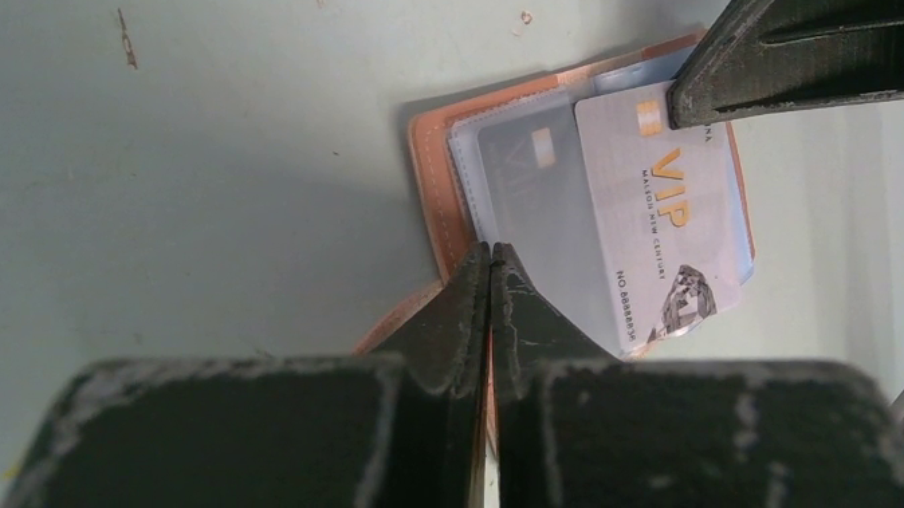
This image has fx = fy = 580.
### Looking at the image, is the card at pixel 665,203 situated on the gripper's left or right?
Right.

### How far ahead of the fingertips, along the gripper's axis, is the card at pixel 665,203?
Approximately 4 centimeters.

